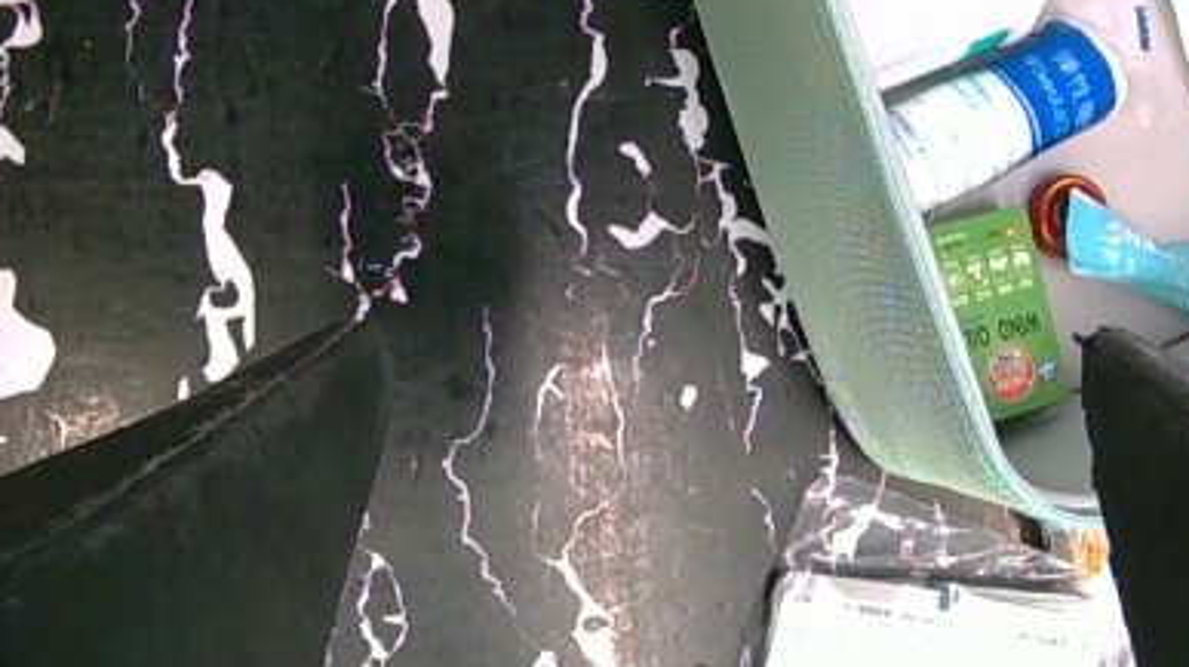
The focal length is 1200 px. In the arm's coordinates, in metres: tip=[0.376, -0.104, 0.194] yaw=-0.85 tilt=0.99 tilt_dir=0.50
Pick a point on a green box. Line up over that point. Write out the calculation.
Green box: pixel (987, 253)
Going straight down, the gripper lands at: (512, 324)
Error right in the image ≈ 0.129 m
Error up in the image ≈ 0.021 m
Image right, in the arm's axes = (cos(yaw), sin(yaw)) = (cos(-0.85), sin(-0.85)) = (0.660, -0.751)
Image up, in the arm's axes = (-sin(yaw), cos(yaw)) = (0.751, 0.660)
Move = error right × image right + error up × image up = 0.129 × (0.660, -0.751) + 0.021 × (0.751, 0.660) = (0.101, -0.083) m
Goal = tip + move = (0.376, -0.104) + (0.101, -0.083) = (0.477, -0.187) m
Distance to move = √(0.101² + (-0.083)²) = 0.131 m
Lined up before the move (within 0.02 m)? 0.131 ≥ 0.02, so no
